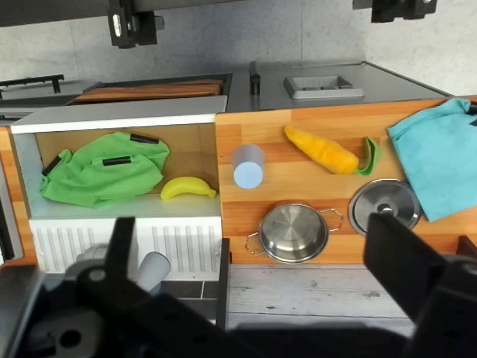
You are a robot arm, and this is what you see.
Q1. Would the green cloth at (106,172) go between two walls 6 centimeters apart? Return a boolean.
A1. False

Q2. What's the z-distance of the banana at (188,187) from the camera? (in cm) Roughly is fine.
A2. That's 75 centimeters.

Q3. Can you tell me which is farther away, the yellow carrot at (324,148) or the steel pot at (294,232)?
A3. I'd go with the steel pot.

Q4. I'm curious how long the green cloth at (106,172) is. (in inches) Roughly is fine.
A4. It measures roughly 10 inches.

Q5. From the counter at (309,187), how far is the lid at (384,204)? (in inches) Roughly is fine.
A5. Just about 4 inches.

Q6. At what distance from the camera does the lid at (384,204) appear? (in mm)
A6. 612 millimeters from the camera.

